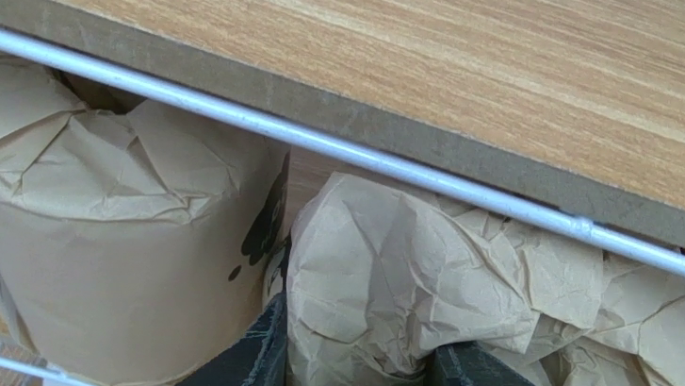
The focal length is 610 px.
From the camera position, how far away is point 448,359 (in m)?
0.10

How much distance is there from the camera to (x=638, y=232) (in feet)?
0.36

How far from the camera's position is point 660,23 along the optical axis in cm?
14.4

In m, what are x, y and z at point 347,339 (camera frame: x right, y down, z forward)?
(0.001, 0.027, 0.110)

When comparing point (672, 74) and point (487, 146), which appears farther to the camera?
point (672, 74)

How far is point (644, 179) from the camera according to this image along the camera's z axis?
0.347 feet

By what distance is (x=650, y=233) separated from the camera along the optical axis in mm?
108

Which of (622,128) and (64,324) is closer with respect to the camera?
(622,128)

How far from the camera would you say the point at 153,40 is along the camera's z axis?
103 mm

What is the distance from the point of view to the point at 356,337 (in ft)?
0.36

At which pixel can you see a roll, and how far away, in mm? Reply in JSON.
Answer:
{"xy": [460, 302], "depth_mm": 110}

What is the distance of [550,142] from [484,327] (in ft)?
0.11

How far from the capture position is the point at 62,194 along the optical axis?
15.0 centimetres

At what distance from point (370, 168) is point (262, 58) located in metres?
0.03

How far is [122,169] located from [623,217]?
0.12 metres

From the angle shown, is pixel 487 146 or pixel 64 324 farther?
pixel 64 324

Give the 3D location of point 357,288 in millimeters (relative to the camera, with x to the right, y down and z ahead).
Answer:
(3, 17, 111)

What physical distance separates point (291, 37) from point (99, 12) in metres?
0.03
